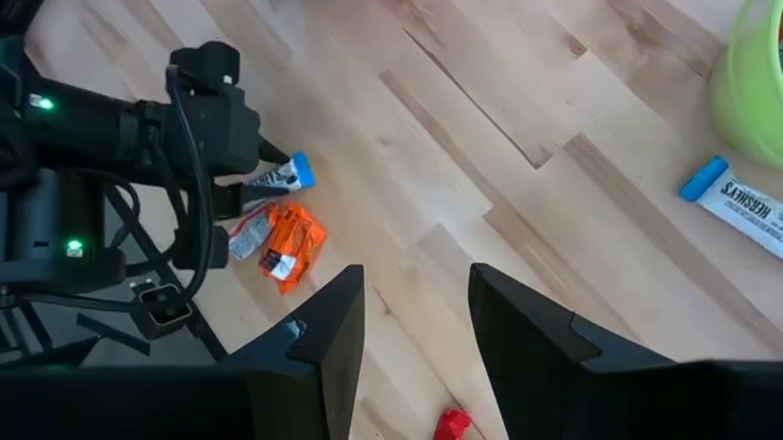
**Question:** Would the bar at pixel (740, 202) survive a crop that discards everything to the right of the gripper?
**Answer:** no

**Question:** If this image were split down the middle into two tiles, which tile would hold the green cup at pixel (753, 73), right or left?
**Answer:** right

**Question:** Which side of centre, right or left, is the only one the bar at pixel (740, 202) is present in?
**Answer:** right

**Question:** After turning the picture upside down, would the green cup at pixel (753, 73) end up nearer the bottom edge than the bar at pixel (740, 202)?
**Answer:** yes

